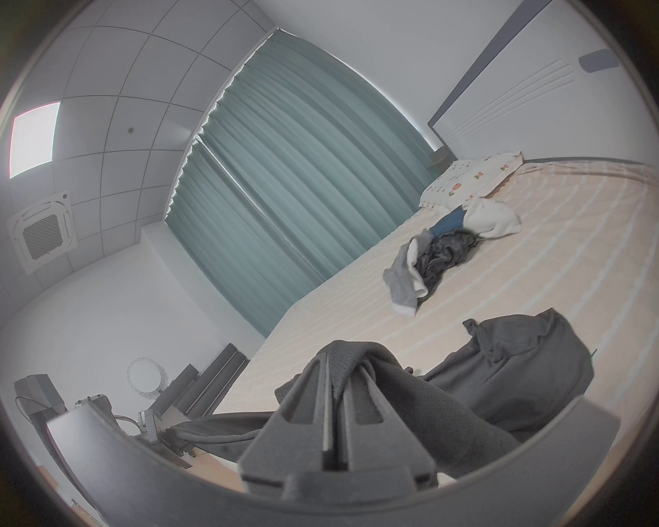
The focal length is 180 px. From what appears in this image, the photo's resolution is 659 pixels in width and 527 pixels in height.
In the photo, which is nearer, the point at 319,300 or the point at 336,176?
the point at 319,300

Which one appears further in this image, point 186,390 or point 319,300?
point 186,390

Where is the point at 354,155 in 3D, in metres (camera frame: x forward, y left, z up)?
(1.477, -0.232, 0.997)

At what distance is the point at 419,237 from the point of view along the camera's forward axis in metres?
0.52

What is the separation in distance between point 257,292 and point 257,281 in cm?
18.8

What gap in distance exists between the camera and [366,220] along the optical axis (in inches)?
66.38

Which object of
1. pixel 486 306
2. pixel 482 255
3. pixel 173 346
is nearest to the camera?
pixel 486 306

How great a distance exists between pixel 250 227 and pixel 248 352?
1.89 m

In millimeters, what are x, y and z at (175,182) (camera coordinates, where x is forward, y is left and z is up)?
(2022, 2322, 1236)

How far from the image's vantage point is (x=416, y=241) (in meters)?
0.51

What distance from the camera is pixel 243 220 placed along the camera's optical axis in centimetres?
201.5

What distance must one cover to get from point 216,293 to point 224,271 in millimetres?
485

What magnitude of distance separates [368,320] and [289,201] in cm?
156.3

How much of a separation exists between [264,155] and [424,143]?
1574mm

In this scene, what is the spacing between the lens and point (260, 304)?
2506 millimetres

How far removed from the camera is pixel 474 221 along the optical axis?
16.37 inches

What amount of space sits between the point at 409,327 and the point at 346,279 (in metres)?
0.81

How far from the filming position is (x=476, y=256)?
420 mm

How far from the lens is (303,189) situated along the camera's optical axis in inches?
67.20

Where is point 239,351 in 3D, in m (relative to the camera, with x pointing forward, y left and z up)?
(2.350, 1.354, -1.319)

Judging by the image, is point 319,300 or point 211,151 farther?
point 211,151

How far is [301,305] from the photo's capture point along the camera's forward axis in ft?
5.17

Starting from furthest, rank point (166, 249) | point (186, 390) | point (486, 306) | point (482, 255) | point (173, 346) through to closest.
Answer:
point (166, 249), point (173, 346), point (186, 390), point (482, 255), point (486, 306)
